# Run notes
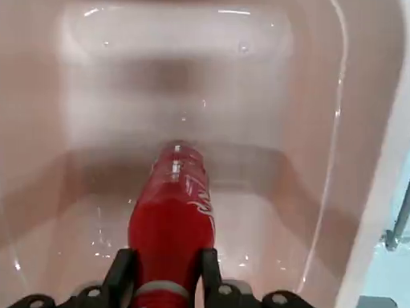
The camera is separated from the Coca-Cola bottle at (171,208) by 165 mm.
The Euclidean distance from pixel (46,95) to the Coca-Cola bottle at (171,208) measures 156 mm.
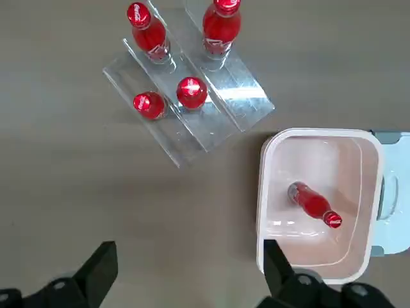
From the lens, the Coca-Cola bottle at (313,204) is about 516 mm away.
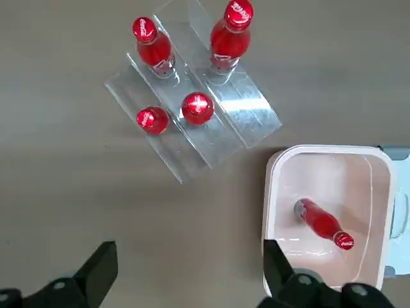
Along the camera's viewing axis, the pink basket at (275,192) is 463 mm out.
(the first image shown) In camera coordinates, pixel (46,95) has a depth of 244 mm.
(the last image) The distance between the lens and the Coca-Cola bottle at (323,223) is 493 mm.
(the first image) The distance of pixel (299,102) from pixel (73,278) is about 275 mm.
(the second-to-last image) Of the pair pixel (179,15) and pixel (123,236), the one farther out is pixel (123,236).
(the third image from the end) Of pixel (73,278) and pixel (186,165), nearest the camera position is pixel (186,165).
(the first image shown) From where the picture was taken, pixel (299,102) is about 246 mm away.
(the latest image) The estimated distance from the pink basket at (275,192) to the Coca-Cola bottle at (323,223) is 128 mm.
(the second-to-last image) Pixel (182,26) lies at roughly 558 mm from the camera.
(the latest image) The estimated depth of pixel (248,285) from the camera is 635 mm.
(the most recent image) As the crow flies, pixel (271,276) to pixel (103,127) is 549 mm.
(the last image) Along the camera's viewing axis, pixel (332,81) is 570 mm out.
